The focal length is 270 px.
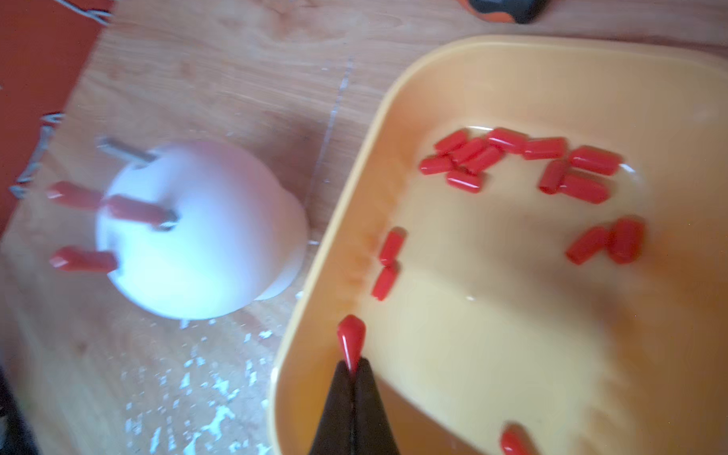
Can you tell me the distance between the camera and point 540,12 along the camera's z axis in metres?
0.20

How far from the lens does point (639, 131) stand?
0.484ft

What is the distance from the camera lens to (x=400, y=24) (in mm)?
247

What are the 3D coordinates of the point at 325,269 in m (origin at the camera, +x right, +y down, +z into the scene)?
(-0.024, 0.024, 0.166)

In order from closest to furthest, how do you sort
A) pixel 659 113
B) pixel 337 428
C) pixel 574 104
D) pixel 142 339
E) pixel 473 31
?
pixel 337 428
pixel 659 113
pixel 574 104
pixel 473 31
pixel 142 339

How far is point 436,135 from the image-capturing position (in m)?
0.21

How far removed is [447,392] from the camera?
0.581ft

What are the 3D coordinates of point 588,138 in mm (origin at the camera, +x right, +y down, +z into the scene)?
(138, -51, 170)

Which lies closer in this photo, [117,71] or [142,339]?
[142,339]

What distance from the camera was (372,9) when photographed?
0.859 feet

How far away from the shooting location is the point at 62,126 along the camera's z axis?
1.514 feet

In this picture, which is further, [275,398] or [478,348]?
[478,348]

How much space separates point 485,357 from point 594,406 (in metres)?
0.05

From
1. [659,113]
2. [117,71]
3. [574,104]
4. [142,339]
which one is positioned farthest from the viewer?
[117,71]

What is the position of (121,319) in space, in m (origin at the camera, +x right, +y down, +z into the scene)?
(-0.285, 0.101, 0.304)

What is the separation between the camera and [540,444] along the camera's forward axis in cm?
15.6

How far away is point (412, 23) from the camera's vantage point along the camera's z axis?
0.797ft

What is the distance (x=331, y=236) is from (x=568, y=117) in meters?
0.16

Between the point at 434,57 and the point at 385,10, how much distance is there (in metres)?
0.15

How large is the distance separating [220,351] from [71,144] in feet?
1.57

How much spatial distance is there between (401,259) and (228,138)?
238mm

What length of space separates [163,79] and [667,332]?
1.833ft
